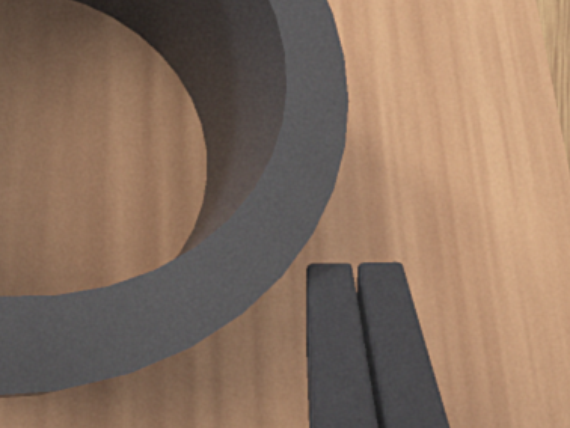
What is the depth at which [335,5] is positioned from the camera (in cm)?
17.5

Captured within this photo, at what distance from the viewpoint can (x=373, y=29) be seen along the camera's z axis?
178 mm

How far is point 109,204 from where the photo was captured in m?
0.136

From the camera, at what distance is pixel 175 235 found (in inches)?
5.50

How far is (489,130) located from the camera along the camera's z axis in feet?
0.610

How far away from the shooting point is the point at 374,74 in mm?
174

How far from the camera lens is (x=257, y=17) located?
0.112 m

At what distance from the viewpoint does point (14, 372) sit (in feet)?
0.254

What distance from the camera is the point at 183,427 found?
130mm
